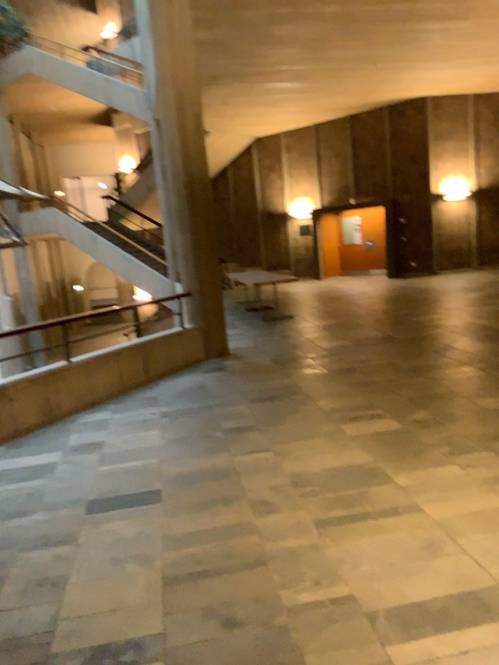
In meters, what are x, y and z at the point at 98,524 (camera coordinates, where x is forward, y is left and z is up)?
(3.11, 0.86, -1.10)

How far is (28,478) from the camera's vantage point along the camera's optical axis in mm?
3838

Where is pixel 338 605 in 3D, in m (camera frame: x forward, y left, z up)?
(2.27, -0.36, -1.13)

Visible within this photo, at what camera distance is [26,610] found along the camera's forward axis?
95.7 inches

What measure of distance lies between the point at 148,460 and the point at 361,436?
1.56 m

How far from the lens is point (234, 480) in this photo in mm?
3512

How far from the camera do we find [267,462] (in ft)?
12.2

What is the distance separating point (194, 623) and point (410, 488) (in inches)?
59.9

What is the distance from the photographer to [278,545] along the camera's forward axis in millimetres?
2732

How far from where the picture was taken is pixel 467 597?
2246 millimetres

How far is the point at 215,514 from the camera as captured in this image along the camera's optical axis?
3.10 m

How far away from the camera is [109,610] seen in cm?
238

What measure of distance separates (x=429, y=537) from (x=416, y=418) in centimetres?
166

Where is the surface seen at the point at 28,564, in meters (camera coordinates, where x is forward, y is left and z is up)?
(2.79, 1.12, -1.18)

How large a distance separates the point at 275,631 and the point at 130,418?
310 centimetres

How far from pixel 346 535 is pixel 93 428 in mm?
2767

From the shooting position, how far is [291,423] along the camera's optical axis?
173 inches
